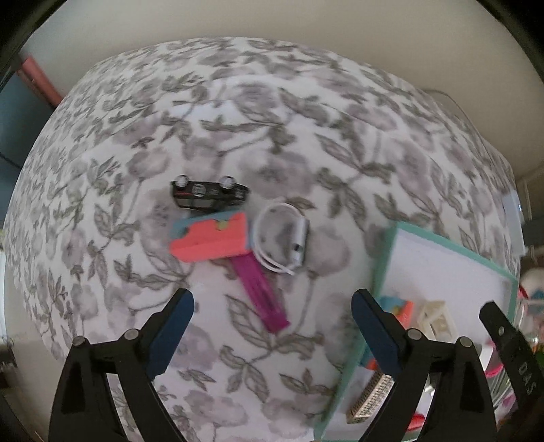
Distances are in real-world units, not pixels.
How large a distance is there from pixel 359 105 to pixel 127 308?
37.7 centimetres

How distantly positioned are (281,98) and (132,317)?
0.309 m

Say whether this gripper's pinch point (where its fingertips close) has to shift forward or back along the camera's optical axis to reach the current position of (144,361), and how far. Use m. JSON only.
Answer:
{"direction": "back", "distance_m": 0.073}

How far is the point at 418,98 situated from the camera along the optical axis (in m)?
0.232

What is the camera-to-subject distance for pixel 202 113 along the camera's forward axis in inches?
8.83

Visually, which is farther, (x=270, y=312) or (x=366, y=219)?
(x=366, y=219)

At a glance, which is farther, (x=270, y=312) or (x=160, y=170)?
(x=160, y=170)

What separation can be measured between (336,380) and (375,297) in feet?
0.303

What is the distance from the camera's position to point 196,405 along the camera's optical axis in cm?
15.5

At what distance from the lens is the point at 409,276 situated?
0.176 metres

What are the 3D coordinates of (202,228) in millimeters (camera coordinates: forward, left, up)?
(172, 59, 5)

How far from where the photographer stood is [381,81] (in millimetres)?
239

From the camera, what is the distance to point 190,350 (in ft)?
0.557

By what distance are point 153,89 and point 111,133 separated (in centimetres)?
10.2

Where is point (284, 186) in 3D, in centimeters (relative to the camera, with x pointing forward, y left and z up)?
(20.1, -1.3, 4.6)

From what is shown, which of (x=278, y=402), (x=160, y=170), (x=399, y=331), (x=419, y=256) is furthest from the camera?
(x=160, y=170)

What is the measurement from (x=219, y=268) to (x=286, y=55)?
0.340 m

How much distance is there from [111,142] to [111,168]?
0.045 m

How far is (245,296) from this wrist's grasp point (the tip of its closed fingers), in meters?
0.059

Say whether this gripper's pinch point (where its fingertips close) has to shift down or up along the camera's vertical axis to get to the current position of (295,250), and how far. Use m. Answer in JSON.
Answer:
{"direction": "up", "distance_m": 0.022}

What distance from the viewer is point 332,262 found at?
7.29 inches

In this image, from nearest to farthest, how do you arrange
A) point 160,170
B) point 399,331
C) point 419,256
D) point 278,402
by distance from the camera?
point 399,331 → point 278,402 → point 419,256 → point 160,170

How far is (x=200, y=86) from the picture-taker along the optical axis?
237mm

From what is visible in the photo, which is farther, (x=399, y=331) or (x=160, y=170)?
(x=160, y=170)

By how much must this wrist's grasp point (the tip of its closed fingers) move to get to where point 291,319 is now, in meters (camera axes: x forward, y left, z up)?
(0.045, -0.018, -0.042)

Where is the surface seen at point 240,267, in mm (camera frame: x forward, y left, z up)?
(178, 26, -29)

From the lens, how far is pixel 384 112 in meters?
0.222
